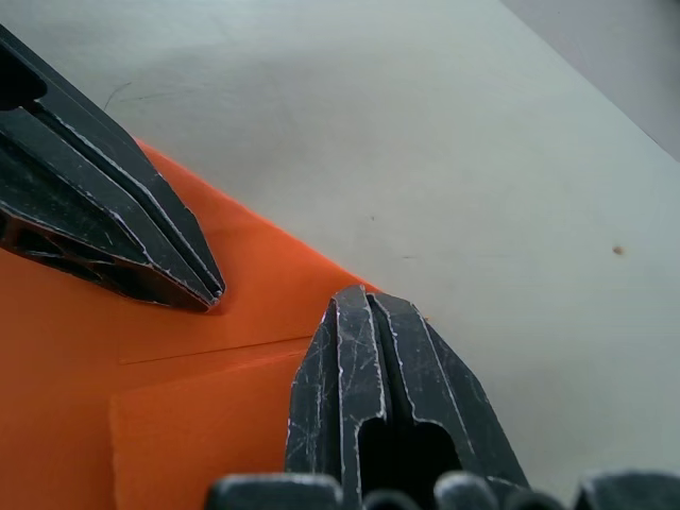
If I'm looking through this camera, how far away is the surface at (315, 215) (millimetres)? Number only.
125
If I'm looking through this camera, how far away is the surface at (250, 247) (millimetres)? Number only.
111
If I'm looking through this camera, how far away is the surface at (121, 430) (millimetres)? Number only.
83
If I'm looking through this camera, how far away is the surface at (268, 56) (millimetres)? Number only.
157
If I'm looking through this camera, how far away is the surface at (286, 87) (millimetres)? Number only.
150
